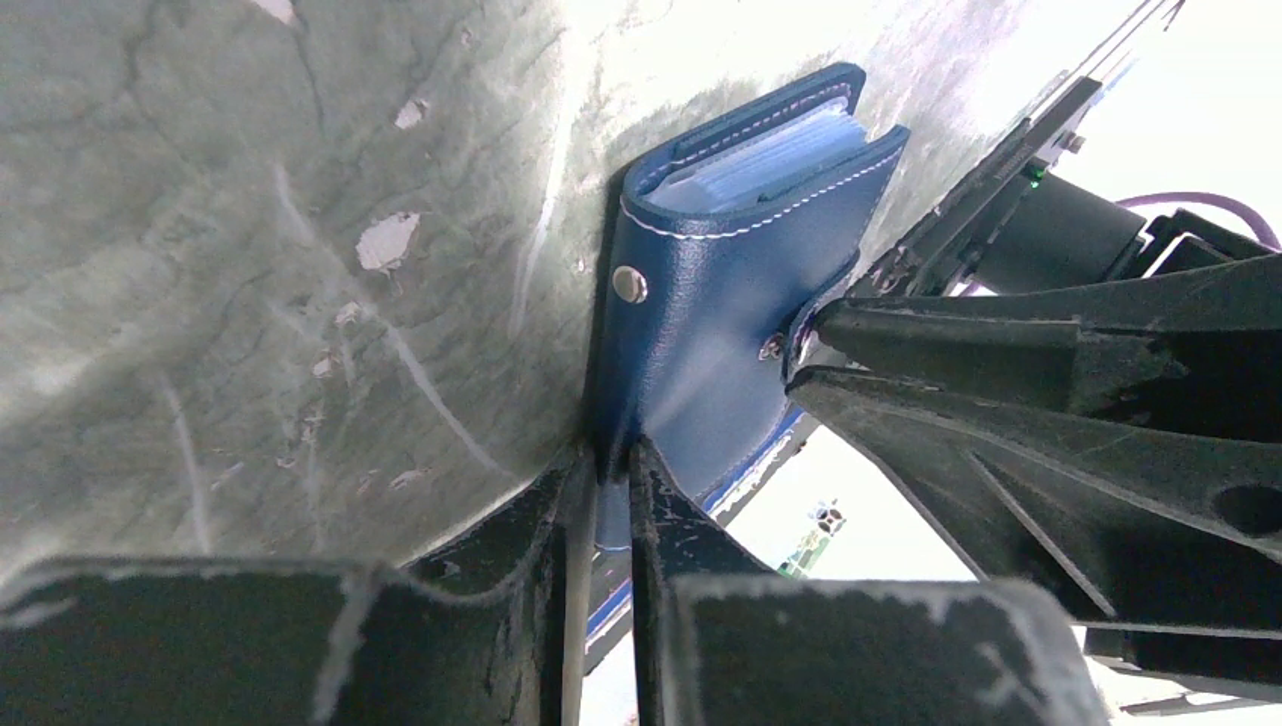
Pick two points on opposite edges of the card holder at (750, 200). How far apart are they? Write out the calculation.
True size: about 11.8 cm
Edges: (605, 546), (797, 82)
Size in pixels = sqrt((797 - 605)^2 + (546 - 82)^2) = 502 px
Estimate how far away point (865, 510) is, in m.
0.744
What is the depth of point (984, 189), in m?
0.297
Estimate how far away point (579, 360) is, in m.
0.130
